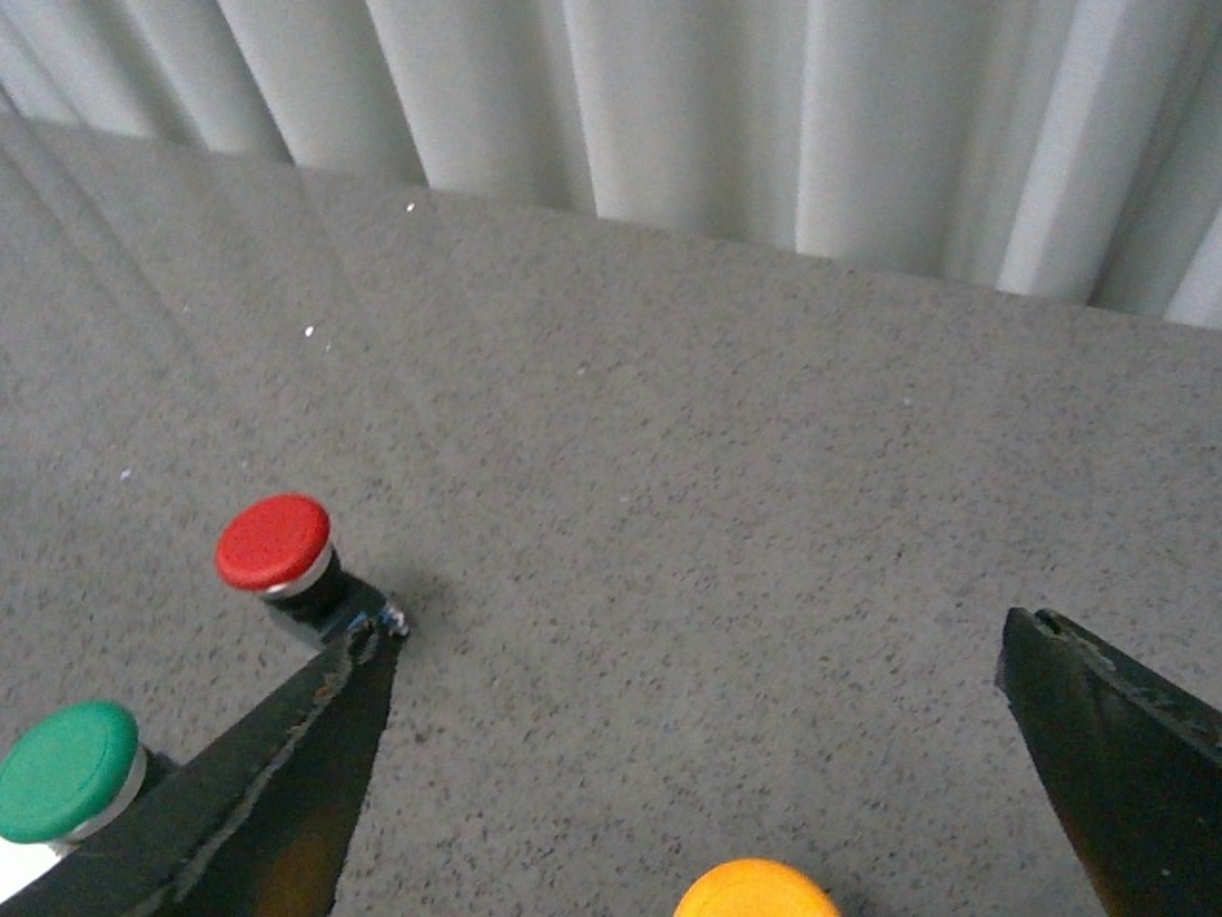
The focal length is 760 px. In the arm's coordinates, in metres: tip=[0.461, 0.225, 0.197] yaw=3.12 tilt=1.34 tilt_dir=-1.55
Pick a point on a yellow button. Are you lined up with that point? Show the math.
Yellow button: pixel (745, 887)
Spot straight below the gripper: (715, 884)
Offset right in the picture ≈ 0.007 m
Offset up in the picture ≈ -0.001 m
Picture right, in the arm's axes = (cos(yaw), sin(yaw)) = (cos(3.12), sin(3.12)) = (-1.000, 0.022)
Picture up, in the arm's axes = (-sin(yaw), cos(yaw)) = (-0.022, -1.000)
Move = offset right × picture right + offset up × picture up = 0.007 × (-1.000, 0.022) + (-0.001) × (-0.022, -1.000) = (-0.007, 0.001) m
Goal = tip + move = (0.461, 0.225) + (-0.007, 0.001) = (0.454, 0.226) m
Distance to move = √((-0.007)² + 0.001²) = 0.007 m
Lined up (within 0.02 m)? 0.007 < 0.02, so yes
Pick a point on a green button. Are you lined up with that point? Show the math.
Green button: pixel (65, 772)
Spot straight below the gripper: (715, 884)
Offset right in the picture ≈ -0.167 m
Offset up in the picture ≈ 0.030 m
Picture right, in the arm's axes = (cos(yaw), sin(yaw)) = (cos(3.12), sin(3.12)) = (-1.000, 0.022)
Picture up, in the arm's axes = (-sin(yaw), cos(yaw)) = (-0.022, -1.000)
Move = offset right × picture right + offset up × picture up = -0.167 × (-1.000, 0.022) + 0.030 × (-0.022, -1.000) = (0.166, -0.034) m
Goal = tip + move = (0.461, 0.225) + (0.166, -0.034) = (0.627, 0.191) m
Distance to move = √(0.166² + (-0.034)²) = 0.169 m
Lined up (within 0.02 m)? 0.169 ≥ 0.02, so no
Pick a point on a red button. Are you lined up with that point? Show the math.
Red button: pixel (277, 535)
Spot straight below the gripper: (715, 884)
Offset right in the picture ≈ -0.131 m
Offset up in the picture ≈ 0.105 m
Picture right, in the arm's axes = (cos(yaw), sin(yaw)) = (cos(3.12), sin(3.12)) = (-1.000, 0.022)
Picture up, in the arm's axes = (-sin(yaw), cos(yaw)) = (-0.022, -1.000)
Move = offset right × picture right + offset up × picture up = -0.131 × (-1.000, 0.022) + 0.105 × (-0.022, -1.000) = (0.129, -0.108) m
Goal = tip + move = (0.461, 0.225) + (0.129, -0.108) = (0.590, 0.117) m
Distance to move = √(0.129² + (-0.108)²) = 0.168 m
Lined up (within 0.02 m)? 0.168 ≥ 0.02, so no
